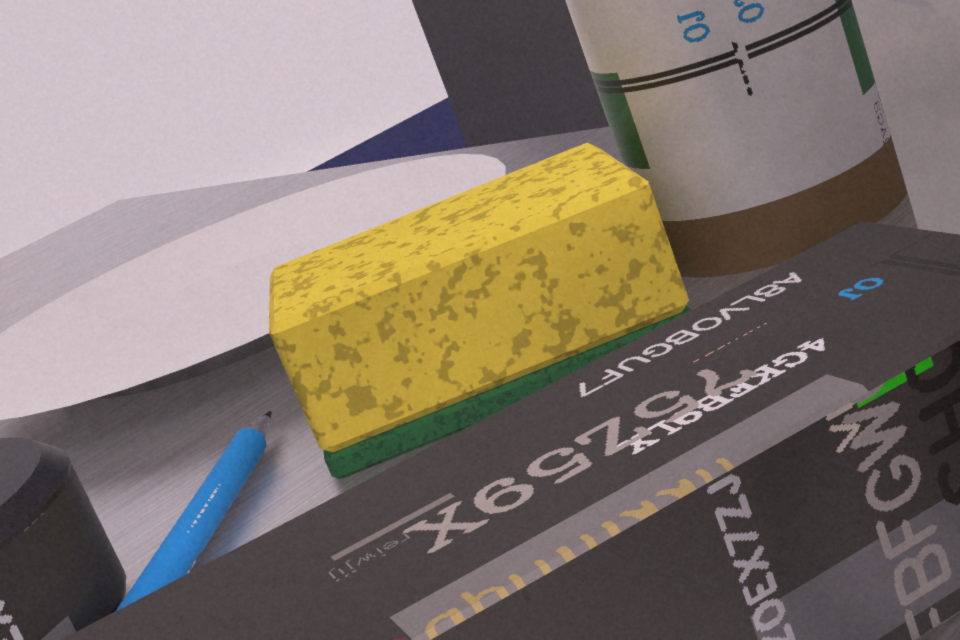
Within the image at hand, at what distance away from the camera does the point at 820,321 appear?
0.686ft

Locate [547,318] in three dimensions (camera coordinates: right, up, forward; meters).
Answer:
(0.014, 0.000, 0.318)

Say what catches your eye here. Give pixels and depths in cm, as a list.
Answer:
- sponge [471, 304]: 31.5 cm

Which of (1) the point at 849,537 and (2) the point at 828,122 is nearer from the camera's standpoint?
(1) the point at 849,537

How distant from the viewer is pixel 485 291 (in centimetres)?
31.5

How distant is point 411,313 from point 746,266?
0.086 metres

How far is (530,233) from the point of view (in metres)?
0.313

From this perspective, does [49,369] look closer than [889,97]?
No

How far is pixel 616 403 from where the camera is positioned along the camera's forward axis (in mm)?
208

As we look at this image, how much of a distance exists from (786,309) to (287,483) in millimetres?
148

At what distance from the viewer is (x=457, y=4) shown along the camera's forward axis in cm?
98.8

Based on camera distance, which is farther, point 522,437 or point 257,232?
point 257,232

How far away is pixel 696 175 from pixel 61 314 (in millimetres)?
283

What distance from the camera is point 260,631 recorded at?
18.2cm

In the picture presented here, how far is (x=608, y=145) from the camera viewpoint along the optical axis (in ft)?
1.742

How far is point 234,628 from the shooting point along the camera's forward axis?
0.185 meters

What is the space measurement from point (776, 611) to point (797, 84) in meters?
0.180

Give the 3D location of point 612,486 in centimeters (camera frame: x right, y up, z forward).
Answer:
(1.6, -2.0, 18.4)
